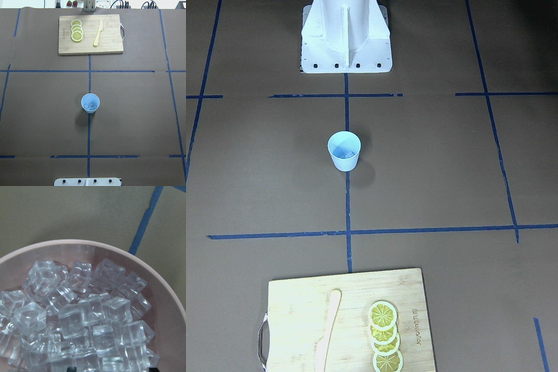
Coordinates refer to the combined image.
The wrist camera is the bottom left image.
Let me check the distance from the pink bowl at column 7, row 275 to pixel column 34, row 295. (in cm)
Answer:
around 3.3 centimeters
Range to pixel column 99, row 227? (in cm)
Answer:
around 23.2 centimeters
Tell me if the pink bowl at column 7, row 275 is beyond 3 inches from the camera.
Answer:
yes
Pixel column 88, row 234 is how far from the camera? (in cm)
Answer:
around 23.2 centimeters
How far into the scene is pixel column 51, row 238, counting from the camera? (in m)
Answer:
around 0.231 meters
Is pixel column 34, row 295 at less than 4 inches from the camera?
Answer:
no
